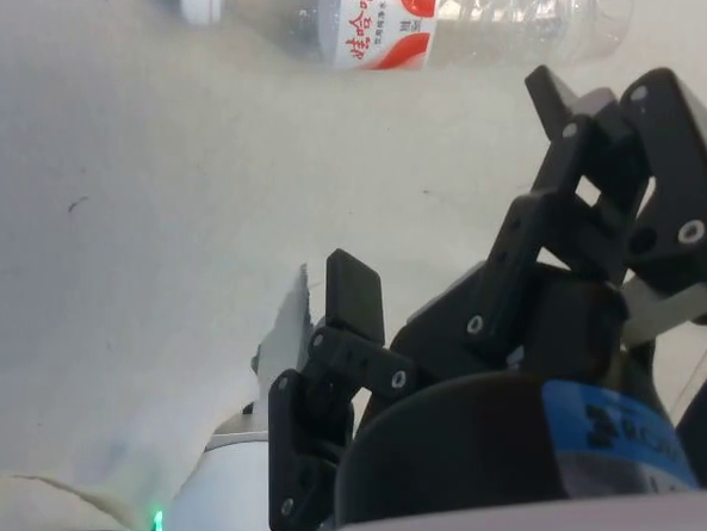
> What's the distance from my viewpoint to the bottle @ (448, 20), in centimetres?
about 36.0 cm
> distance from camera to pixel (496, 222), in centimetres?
about 53.1 cm
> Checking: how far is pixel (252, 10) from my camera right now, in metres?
about 0.398 m
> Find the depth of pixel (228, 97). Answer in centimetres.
about 42.7 cm
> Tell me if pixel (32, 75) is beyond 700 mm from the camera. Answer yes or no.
no
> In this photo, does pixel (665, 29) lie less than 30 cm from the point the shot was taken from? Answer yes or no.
no
